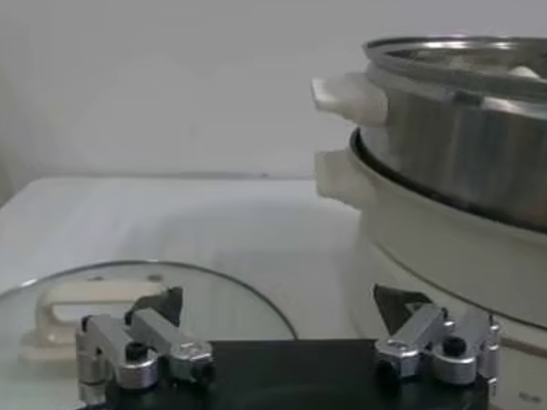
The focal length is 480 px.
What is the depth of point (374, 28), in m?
0.63
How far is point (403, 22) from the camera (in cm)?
62.4
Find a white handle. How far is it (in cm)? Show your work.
Position in the image: (349, 97)
Edge pixels: (314, 99), (387, 99)
Size in the image = 387 - 314 = 73 px
Actual size ≈ 4.5 cm
Depth = focal length × actual size / size in the image = 480 × 4.5 / 73 = 29.6 cm
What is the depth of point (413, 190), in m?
0.28
